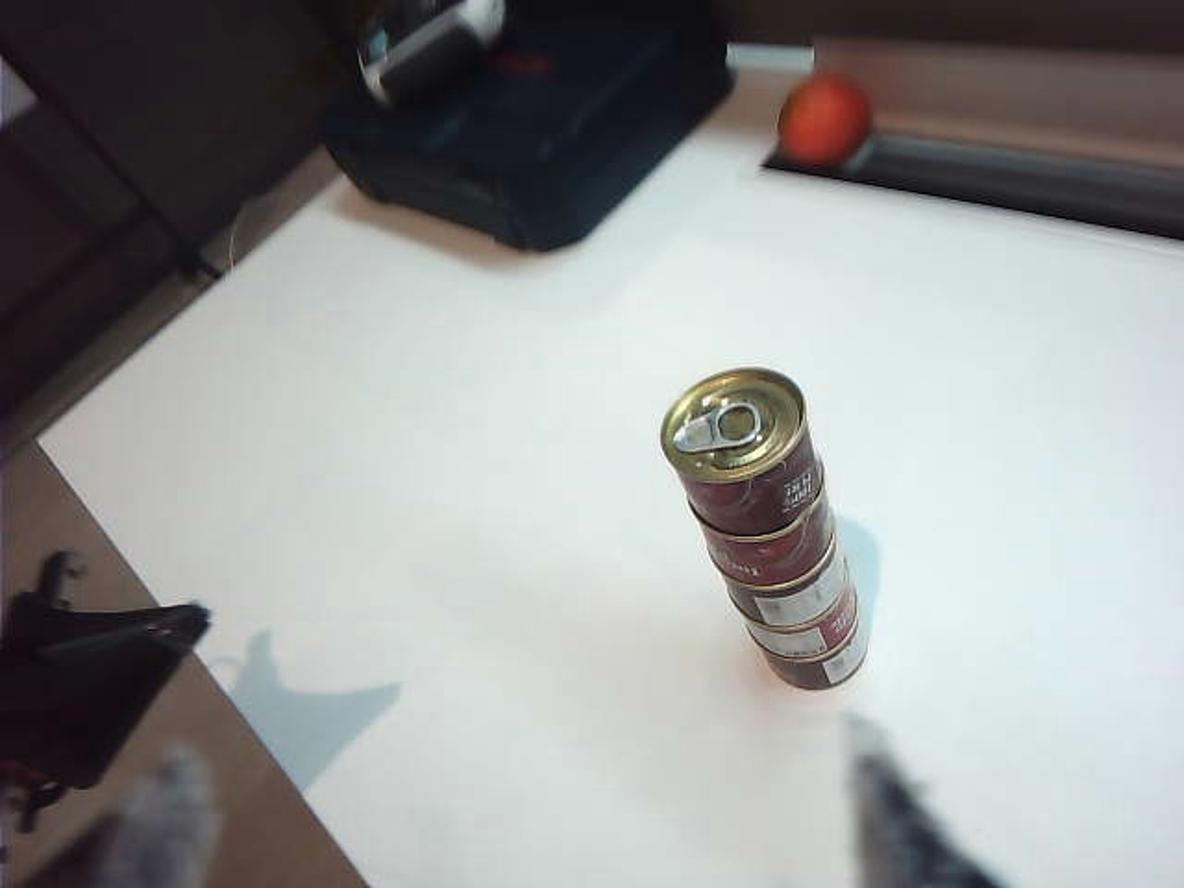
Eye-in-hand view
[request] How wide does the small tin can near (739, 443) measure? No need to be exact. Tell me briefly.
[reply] Around 2 in, I'd say.
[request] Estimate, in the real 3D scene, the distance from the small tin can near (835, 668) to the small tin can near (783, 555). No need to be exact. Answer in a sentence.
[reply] The distance is about 4 in.
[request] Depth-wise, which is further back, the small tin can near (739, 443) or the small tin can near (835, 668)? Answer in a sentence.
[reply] The small tin can near (835, 668) is the farther one.
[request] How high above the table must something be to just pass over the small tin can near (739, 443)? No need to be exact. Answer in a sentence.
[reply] It reaches 7 in.
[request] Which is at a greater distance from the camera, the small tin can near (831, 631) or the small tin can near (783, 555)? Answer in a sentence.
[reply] That would be the small tin can near (831, 631).
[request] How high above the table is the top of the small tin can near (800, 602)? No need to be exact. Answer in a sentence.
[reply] It reaches 4 in.
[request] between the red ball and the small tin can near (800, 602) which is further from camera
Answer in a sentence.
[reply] It would be the red ball.
